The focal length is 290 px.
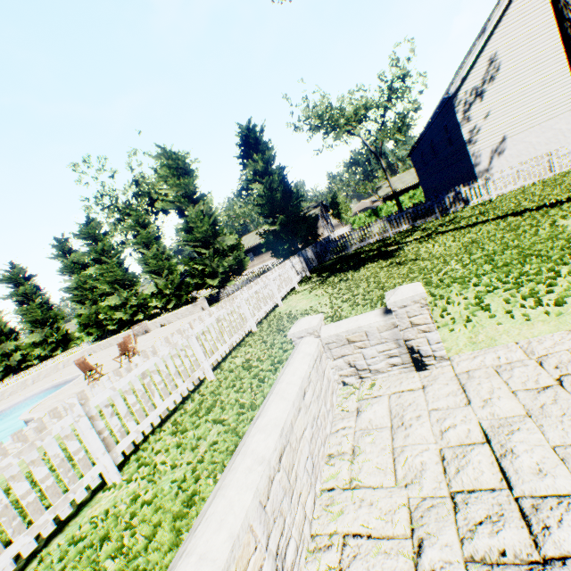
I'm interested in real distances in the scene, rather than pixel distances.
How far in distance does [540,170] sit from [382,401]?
1723 centimetres

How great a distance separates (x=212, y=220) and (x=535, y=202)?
21.1 meters

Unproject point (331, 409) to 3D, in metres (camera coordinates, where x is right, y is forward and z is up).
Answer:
(0.55, 3.39, -1.48)

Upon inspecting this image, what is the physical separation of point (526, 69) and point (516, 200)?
8.47m

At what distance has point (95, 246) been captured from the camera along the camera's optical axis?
2706 centimetres

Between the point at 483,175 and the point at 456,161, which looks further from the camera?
the point at 456,161

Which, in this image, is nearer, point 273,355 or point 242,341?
point 273,355

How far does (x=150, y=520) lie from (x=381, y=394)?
2865 mm

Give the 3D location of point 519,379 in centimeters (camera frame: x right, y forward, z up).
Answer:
(225, 275, -91)

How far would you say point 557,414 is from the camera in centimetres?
226

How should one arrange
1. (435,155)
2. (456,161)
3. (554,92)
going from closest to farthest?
(554,92) < (456,161) < (435,155)

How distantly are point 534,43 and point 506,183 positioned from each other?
650 centimetres

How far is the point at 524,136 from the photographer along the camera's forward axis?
15062 millimetres

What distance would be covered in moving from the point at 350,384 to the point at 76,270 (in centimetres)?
3328

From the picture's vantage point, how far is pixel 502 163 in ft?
51.2

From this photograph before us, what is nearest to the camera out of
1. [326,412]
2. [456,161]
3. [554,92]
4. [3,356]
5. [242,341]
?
[326,412]

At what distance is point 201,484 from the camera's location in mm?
3229

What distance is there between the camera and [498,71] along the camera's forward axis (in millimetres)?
14703

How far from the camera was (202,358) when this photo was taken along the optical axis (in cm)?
647

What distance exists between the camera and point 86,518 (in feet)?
11.9

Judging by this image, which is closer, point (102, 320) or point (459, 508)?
point (459, 508)

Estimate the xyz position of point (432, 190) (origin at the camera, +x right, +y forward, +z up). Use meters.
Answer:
(14.81, 28.81, 9.59)

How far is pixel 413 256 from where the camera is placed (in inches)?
380
